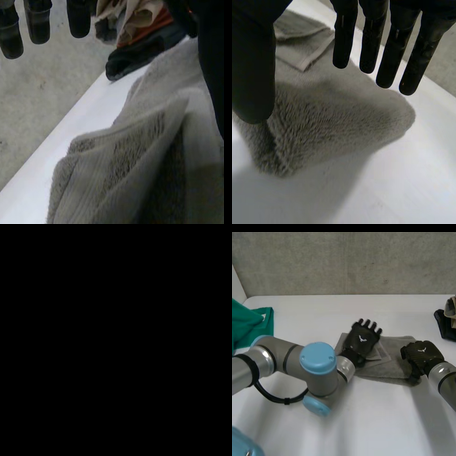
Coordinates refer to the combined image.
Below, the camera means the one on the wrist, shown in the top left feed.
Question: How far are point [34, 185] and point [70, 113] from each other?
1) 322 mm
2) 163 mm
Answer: 1) 322 mm

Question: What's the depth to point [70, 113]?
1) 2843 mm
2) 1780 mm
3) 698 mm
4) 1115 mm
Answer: 3) 698 mm

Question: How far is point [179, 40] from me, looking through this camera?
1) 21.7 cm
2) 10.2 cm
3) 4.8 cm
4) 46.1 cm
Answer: 4) 46.1 cm

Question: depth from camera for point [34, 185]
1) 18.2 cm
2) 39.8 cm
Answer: 2) 39.8 cm

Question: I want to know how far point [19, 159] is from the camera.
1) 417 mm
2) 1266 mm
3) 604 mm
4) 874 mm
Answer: 3) 604 mm

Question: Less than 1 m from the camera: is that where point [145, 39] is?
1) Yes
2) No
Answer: 1) Yes

